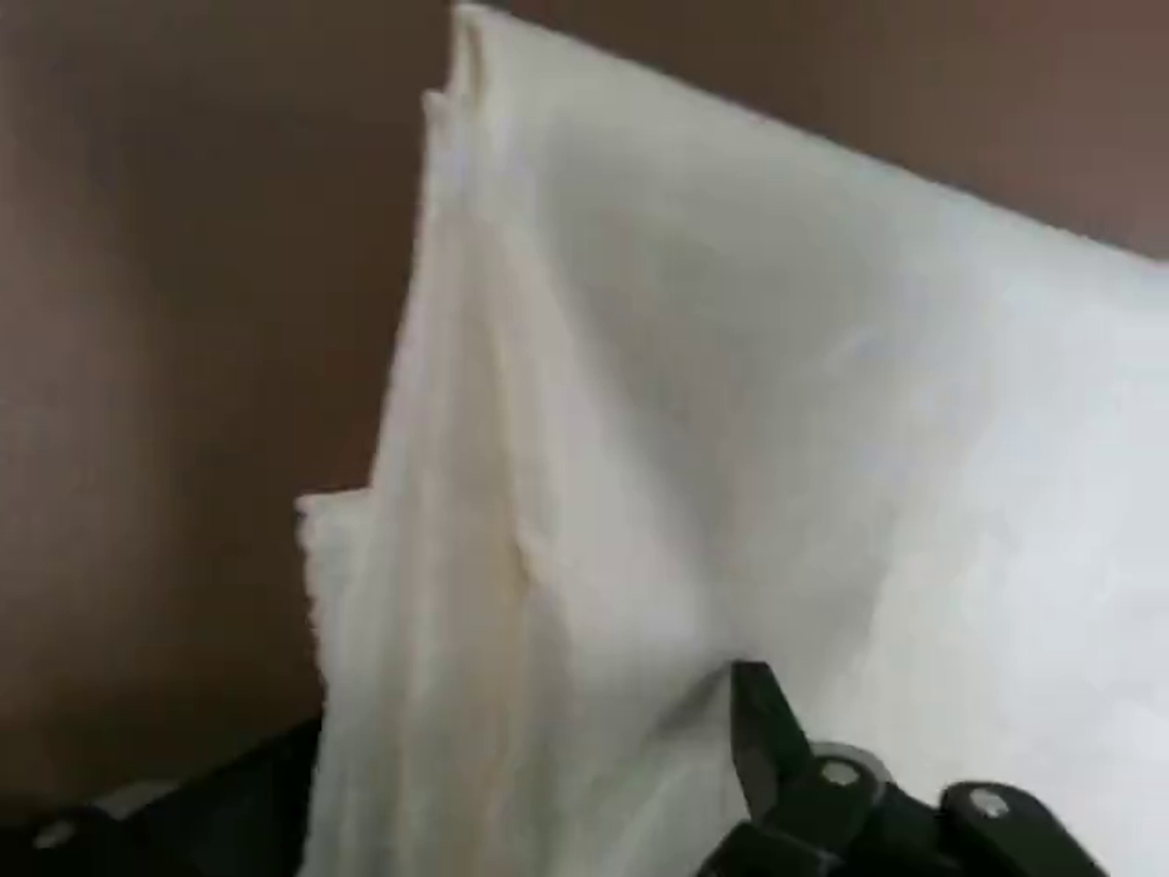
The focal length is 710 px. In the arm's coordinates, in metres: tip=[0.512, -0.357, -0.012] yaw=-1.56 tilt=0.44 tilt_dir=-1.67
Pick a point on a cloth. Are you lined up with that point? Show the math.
Cloth: pixel (744, 391)
Spot straight below the gripper: (550, 678)
Gap right in the picture ≈ 0.042 m
Gap up in the picture ≈ 0.063 m
Picture right, in the arm's axes = (cos(yaw), sin(yaw)) = (cos(-1.56), sin(-1.56)) = (0.011, -1.000)
Picture up, in the arm's axes = (-sin(yaw), cos(yaw)) = (1.000, 0.011)
Move = gap right × picture right + gap up × picture up = 0.042 × (0.011, -1.000) + 0.063 × (1.000, 0.011) = (0.063, -0.041) m
New position = tip + move = (0.512, -0.357) + (0.063, -0.041) = (0.575, -0.398) m
Length of the move = √(0.063² + (-0.041)²) = 0.075 m
Lined up (within 0.02 m)? 0.075 ≥ 0.02, so no
